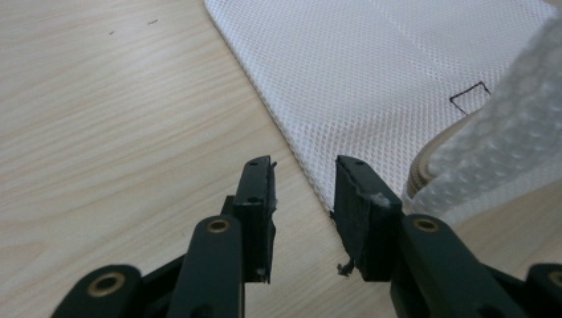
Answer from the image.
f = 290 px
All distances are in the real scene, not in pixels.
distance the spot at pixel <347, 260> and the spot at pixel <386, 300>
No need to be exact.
about 25 millimeters
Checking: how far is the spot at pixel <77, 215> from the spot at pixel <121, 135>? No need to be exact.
about 54 millimeters
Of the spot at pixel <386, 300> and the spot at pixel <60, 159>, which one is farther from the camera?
the spot at pixel <60, 159>
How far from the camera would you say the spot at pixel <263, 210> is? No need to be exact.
about 76 millimeters
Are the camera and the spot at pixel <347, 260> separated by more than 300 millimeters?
no
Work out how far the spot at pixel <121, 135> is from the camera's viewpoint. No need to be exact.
about 182 millimeters
